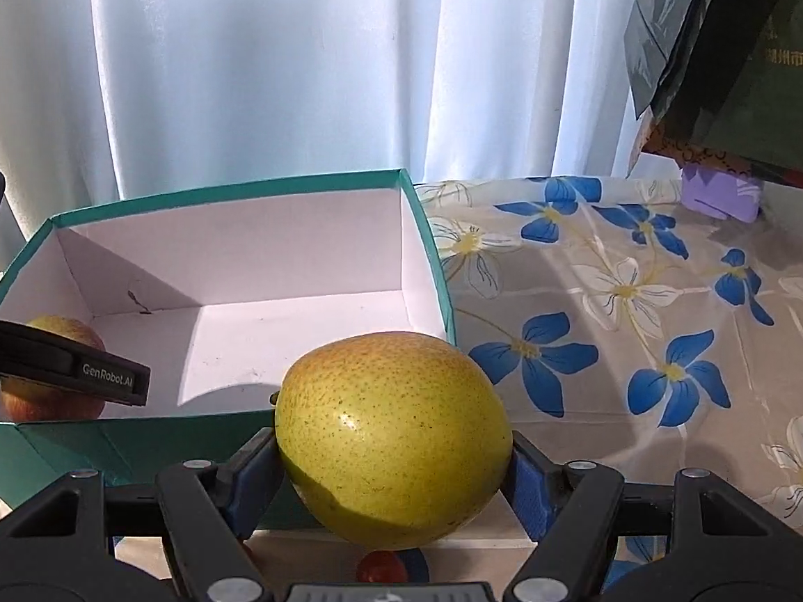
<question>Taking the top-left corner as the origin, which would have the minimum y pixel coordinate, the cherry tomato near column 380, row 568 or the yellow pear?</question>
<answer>the yellow pear</answer>
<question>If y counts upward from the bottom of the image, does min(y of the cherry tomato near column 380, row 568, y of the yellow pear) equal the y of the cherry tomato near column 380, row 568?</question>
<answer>yes</answer>
